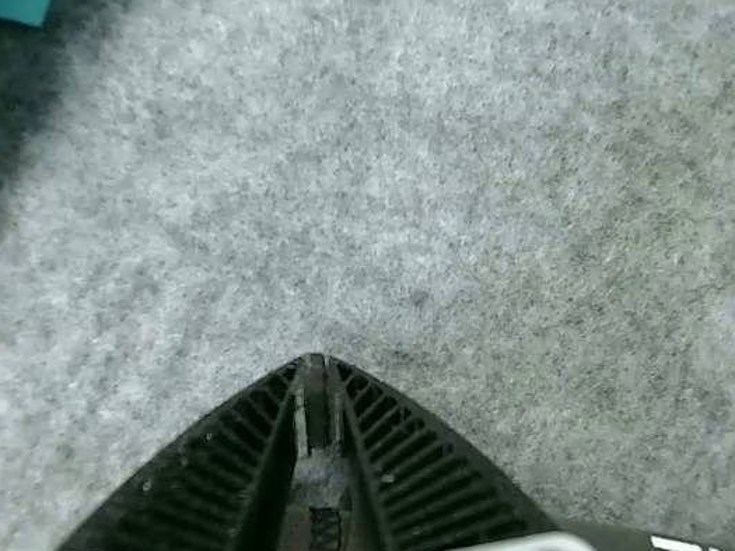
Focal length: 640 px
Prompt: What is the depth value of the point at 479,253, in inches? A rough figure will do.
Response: 5 inches

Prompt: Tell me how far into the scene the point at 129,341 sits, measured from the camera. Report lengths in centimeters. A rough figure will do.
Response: 13 centimeters

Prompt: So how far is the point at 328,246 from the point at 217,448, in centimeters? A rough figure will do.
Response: 5 centimeters

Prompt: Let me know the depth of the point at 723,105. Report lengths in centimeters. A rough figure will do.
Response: 15 centimeters

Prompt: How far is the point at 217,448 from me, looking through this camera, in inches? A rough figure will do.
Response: 4 inches

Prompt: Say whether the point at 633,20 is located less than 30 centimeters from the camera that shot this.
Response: yes

